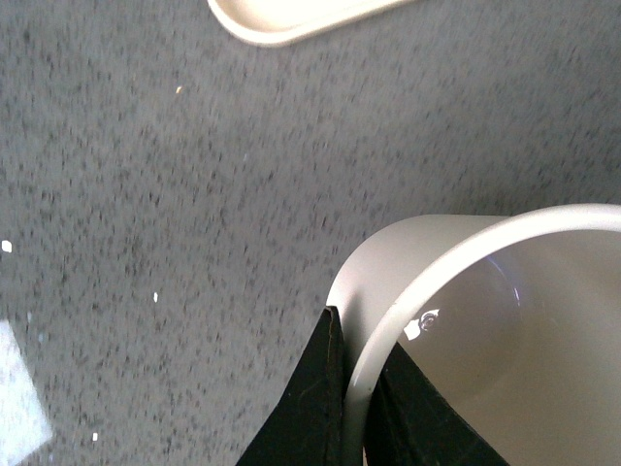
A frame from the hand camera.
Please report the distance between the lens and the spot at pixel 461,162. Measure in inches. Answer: 8.6 inches from the camera.
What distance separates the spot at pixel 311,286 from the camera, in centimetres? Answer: 20.3 centimetres.
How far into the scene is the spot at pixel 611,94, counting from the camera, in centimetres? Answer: Looks like 22.9 centimetres.
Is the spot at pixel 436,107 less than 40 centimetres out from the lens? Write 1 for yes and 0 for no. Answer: 1
